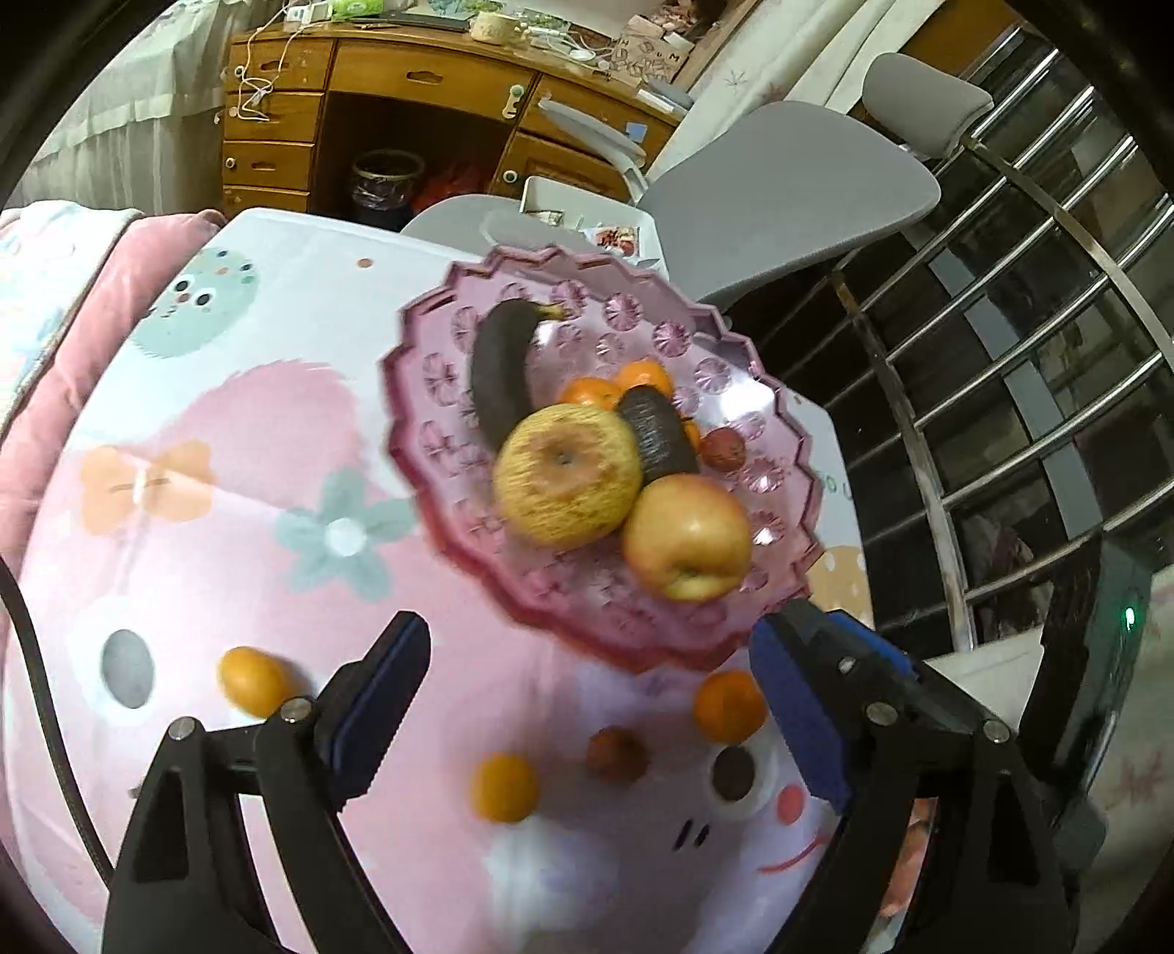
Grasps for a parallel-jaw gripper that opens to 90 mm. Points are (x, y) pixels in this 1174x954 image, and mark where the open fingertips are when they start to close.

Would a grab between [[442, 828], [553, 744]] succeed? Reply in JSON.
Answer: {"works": true}

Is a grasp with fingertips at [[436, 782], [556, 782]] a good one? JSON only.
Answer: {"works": true}

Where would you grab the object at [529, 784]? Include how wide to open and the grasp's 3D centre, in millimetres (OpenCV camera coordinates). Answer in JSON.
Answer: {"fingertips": [[463, 827], [532, 742]], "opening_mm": 57, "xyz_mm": [-41, 136, 180]}

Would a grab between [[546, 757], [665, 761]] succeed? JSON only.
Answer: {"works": true}

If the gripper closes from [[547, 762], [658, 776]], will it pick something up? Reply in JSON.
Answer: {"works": true}

